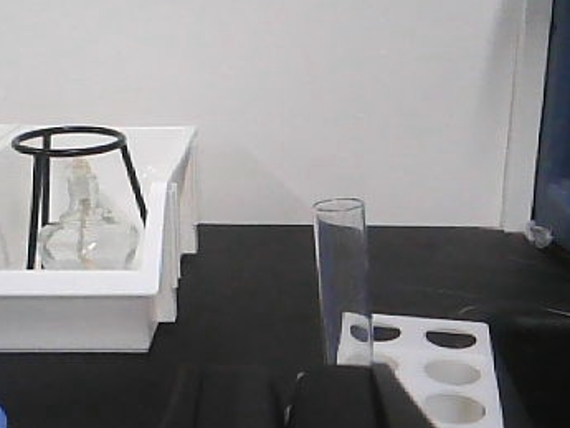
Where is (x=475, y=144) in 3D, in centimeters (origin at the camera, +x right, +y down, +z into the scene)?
(18.2, -6.6, 77.9)

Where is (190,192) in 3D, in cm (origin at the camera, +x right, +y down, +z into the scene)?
(-8.1, -1.8, 70.4)

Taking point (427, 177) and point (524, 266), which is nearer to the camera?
point (524, 266)

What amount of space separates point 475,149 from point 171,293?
35.1 centimetres

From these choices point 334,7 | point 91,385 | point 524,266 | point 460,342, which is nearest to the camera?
point 460,342

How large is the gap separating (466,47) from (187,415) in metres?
0.700

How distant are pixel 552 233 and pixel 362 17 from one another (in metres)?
0.259

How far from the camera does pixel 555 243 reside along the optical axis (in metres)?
0.743

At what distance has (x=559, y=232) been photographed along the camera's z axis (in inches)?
27.95

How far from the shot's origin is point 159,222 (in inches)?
21.01

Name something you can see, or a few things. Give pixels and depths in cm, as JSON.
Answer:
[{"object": "rack", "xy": [440, 374], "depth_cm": 36.0}]

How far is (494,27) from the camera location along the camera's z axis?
746 millimetres

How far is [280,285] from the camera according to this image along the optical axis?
2.180 ft

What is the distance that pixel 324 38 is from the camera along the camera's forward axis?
29.67 inches

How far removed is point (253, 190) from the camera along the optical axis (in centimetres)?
80.1

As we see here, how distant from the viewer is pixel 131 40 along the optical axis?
2.492ft

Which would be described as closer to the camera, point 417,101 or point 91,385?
point 91,385

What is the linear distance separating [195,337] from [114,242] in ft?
0.338
